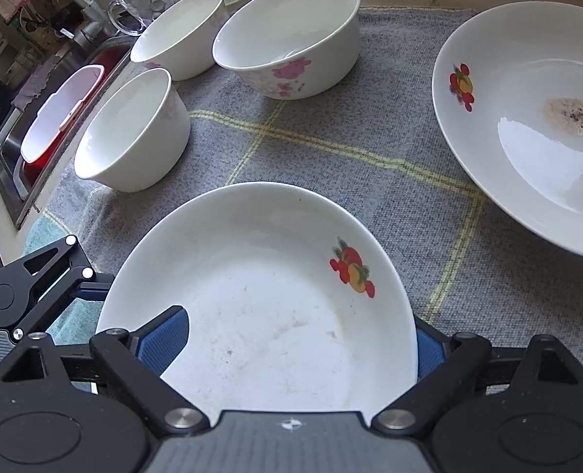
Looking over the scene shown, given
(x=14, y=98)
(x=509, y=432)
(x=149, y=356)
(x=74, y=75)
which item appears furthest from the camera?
(x=14, y=98)

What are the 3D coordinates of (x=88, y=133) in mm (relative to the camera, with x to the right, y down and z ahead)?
(-181, -91, 276)

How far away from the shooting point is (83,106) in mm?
435

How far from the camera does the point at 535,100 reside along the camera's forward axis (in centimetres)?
16.6

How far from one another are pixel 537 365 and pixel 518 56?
0.197 m

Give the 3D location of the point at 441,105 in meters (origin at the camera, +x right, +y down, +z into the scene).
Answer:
(0.076, -0.066, 0.163)

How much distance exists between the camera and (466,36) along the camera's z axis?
175 millimetres

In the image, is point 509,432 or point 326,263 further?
point 326,263

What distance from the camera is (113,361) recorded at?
7.2cm

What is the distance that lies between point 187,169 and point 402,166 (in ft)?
0.527

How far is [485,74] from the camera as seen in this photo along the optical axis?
179mm

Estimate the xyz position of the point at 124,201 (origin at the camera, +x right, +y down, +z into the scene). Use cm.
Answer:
(-14.4, -3.0, 28.8)

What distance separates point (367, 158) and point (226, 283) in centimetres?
10.7

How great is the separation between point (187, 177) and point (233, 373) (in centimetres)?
16.0

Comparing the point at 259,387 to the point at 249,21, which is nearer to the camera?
the point at 259,387

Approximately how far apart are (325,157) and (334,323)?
11.0cm

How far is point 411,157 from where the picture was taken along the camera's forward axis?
192mm

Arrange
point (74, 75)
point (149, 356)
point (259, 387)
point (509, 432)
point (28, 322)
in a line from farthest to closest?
point (74, 75) > point (28, 322) > point (259, 387) > point (149, 356) > point (509, 432)

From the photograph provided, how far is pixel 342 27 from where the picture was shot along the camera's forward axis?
185mm

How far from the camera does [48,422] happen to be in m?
0.047

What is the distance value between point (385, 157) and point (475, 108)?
0.203ft

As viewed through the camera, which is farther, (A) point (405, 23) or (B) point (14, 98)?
(B) point (14, 98)

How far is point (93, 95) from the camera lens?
435 millimetres
